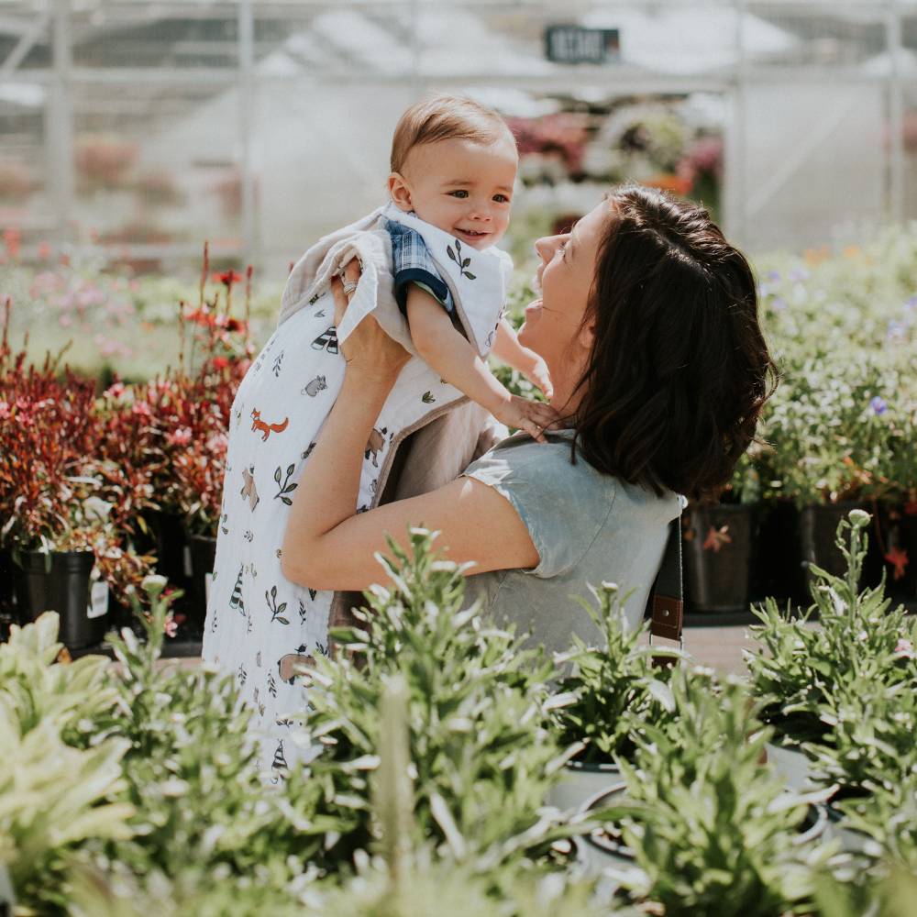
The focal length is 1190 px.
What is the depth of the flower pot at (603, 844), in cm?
90.7
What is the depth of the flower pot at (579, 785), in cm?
100.2
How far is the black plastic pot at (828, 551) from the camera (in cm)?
324.4
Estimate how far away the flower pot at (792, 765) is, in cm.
106.4
